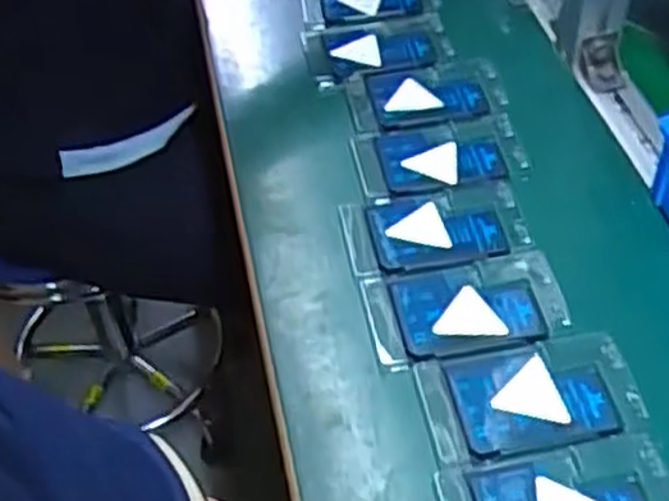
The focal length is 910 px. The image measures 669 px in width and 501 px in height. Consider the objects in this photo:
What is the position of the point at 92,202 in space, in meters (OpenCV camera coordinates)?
(-0.257, -0.051, 0.963)

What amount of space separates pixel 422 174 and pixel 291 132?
139mm

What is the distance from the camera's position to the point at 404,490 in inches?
20.83

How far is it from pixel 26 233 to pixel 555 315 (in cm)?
65.5

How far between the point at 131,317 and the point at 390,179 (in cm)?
80.2

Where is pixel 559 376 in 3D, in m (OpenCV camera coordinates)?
(0.138, 0.077, 0.565)

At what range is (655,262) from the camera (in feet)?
2.10

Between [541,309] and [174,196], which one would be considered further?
[174,196]

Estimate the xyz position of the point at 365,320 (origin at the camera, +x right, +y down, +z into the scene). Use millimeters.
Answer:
(21, 47, 614)

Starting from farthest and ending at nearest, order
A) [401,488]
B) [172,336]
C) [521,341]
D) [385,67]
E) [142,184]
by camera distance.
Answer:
1. [172,336]
2. [142,184]
3. [385,67]
4. [521,341]
5. [401,488]

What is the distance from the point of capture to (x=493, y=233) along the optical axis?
2.161 feet

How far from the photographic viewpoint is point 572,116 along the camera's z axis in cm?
79.1

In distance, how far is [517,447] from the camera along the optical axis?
53.8 centimetres

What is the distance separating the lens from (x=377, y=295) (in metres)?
0.63

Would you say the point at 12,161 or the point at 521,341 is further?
the point at 12,161

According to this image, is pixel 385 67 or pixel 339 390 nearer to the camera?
pixel 339 390

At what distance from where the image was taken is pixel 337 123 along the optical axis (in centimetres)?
77.7

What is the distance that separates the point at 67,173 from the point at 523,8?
48.7 centimetres

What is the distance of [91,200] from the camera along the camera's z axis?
37.85 inches

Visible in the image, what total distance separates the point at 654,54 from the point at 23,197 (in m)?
0.66

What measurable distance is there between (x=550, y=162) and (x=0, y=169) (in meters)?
0.58

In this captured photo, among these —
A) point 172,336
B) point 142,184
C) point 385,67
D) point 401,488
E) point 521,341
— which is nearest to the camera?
point 401,488

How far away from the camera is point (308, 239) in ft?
2.21
